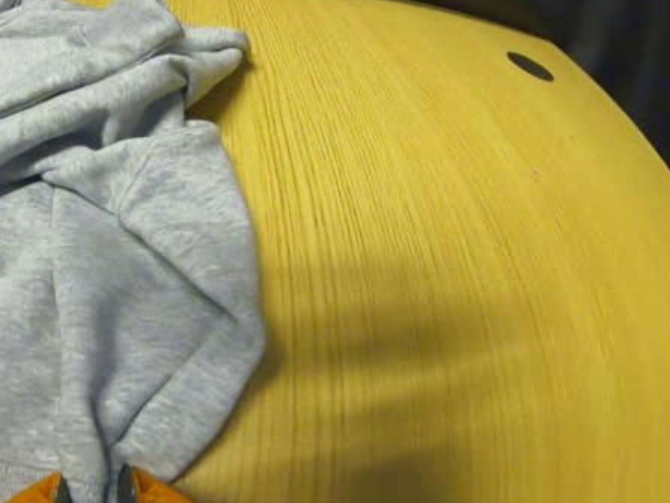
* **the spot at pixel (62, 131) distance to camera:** 182 millimeters
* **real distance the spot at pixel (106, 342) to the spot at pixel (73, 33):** 261 millimeters
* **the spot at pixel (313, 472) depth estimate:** 154 millimeters
